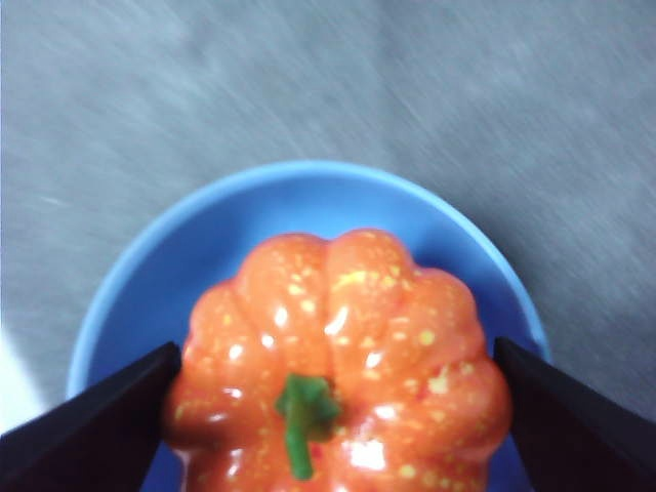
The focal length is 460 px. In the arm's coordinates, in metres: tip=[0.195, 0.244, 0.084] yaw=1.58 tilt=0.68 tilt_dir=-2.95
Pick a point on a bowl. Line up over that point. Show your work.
Bowl: at (154, 286)
Where the gripper would land: (339, 355)
Offset right in the image ~ -0.063 m
Offset up in the image ~ 0.023 m
Image right, in the arm's axes = (cos(yaw), sin(yaw)) = (cos(1.58), sin(1.58)) = (-0.009, 1.000)
Image up, in the arm's axes = (-sin(yaw), cos(yaw)) = (-1.000, -0.009)
Move = offset right * image right + offset up * image up = -0.063 * (-0.009, 1.000) + 0.023 * (-1.000, -0.009) = (-0.022, -0.063) m
New position = tip + move = (0.195, 0.244) + (-0.022, -0.063) = (0.173, 0.181) m
Length of the move = sqrt((-0.022)**2 + (-0.063)**2) = 0.067 m
Lined up before moving (within 0.02 m)? 0.067 >= 0.02, so no
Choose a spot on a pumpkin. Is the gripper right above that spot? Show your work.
Pumpkin: at (338, 360)
Where the gripper would land: (339, 355)
Offset right in the image ~ 0.003 m
Offset up in the image ~ -0.003 m
Image right, in the arm's axes = (cos(yaw), sin(yaw)) = (cos(1.58), sin(1.58)) = (-0.009, 1.000)
Image up, in the arm's axes = (-sin(yaw), cos(yaw)) = (-1.000, -0.009)
Move = offset right * image right + offset up * image up = 0.003 * (-0.009, 1.000) + (-0.003) * (-1.000, -0.009) = (0.003, 0.003) m
New position = tip + move = (0.195, 0.244) + (0.003, 0.003) = (0.198, 0.247) m
Length of the move = sqrt(0.003**2 + 0.003**2) = 0.004 m
Lined up (within 0.02 m)? 0.004 < 0.02, so yes
